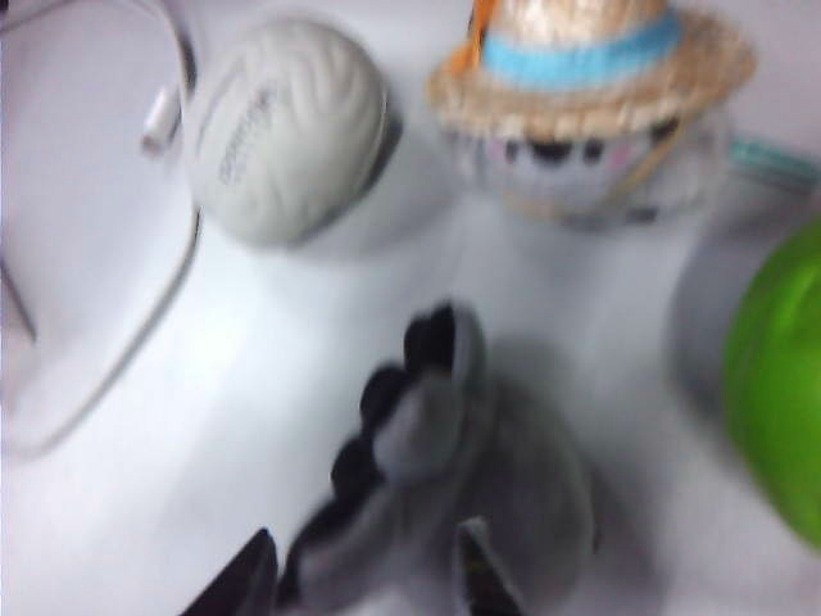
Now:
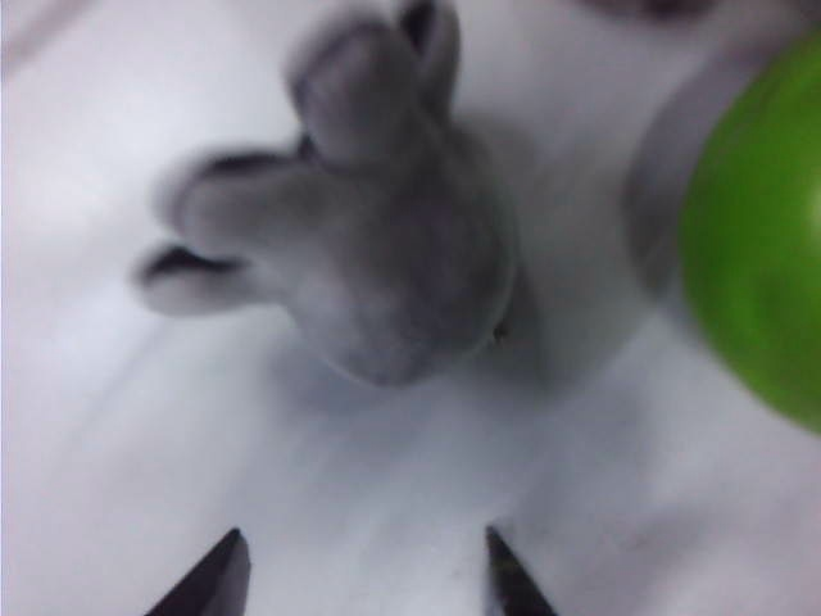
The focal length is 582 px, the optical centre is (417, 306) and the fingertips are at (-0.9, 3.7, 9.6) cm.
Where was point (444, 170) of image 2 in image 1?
[501, 443]
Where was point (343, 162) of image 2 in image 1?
[416, 481]
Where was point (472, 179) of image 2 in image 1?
[526, 438]
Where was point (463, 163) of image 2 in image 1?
[516, 427]
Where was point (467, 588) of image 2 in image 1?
out of view
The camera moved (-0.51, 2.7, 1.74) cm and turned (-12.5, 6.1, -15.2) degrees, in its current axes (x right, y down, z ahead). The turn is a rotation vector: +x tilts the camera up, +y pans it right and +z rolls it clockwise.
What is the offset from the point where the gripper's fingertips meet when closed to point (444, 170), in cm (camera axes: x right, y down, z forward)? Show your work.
Same point in image 1: (501, 443)
Lens distortion: small
Without the rotation = (501, 443) rotated by (12.5, -6.1, 15.2) degrees = (417, 323)
Disparity in y = 323 − 170 = 153 px
Pixels from centre = 323 − 306 = 17 px
Depth = (focal length × move down − pixels from centre × move ahead) / disparity = (582 × 2.7 − 17 × 1.74) / 153 = (1571.4 − 29.58) / 153 = 1541.82 / 153 = 10.1 cm
Right of the camera = (x − centre x) × depth / focal length = (444 − 417) × 10.1 / 582 = 0.5 cm
Down from the camera = (y − centre y) × depth / focal length = (170 − 306) × 10.1 / 582 = -2.4 cm
Offset = (right, down, depth) − fingertips = (0.5, -2.4, 10.1) − (-0.9, 3.7, 9.6) = (1.4, -6.1, 0.5) cm
Is that point where the fingertips would close? no
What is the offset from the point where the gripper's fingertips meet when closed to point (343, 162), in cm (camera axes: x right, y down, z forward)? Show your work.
Same point in image 1: (416, 481)
Lens distortion: small
Without the rotation = (416, 481) rotated by (12.5, -6.1, 15.2) degrees = (327, 337)
Disparity in y = 337 − 162 = 175 px
Pixels from centre = 337 − 306 = 31 px
Depth = (focal length × move down − pixels from centre × move ahead) / disparity = (582 × 2.7 − 31 × 1.74) / 175 = (1571.4 − 53.94) / 175 = 1517.46 / 175 = 8.7 cm
Right of the camera = (x − centre x) × depth / focal length = (343 − 417) × 8.7 / 582 = -1.1 cm
Down from the camera = (y − centre y) × depth / focal length = (162 − 306) × 8.7 / 582 = -2.2 cm
Offset = (right, down, depth) − fingertips = (-1.1, -2.2, 8.7) − (-0.9, 3.7, 9.6) = (-0.2, -5.9, -0.9) cm
Is that point where the fingertips would close? no
